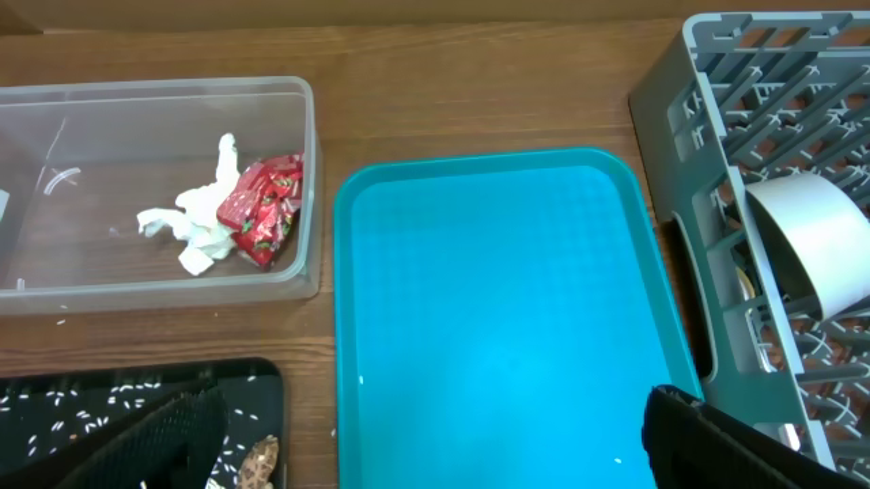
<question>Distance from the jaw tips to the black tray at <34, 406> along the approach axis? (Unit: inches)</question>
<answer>about 7.9 inches</answer>
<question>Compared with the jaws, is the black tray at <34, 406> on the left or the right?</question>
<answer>left</answer>
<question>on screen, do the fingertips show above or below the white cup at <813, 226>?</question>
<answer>below</answer>
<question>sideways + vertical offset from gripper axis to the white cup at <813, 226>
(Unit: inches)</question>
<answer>right by 10.2 inches, down by 1.9 inches</answer>
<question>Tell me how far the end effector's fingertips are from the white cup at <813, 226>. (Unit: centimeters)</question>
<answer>about 33.5 centimeters</answer>
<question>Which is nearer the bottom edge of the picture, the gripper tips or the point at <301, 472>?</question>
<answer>the point at <301, 472></answer>
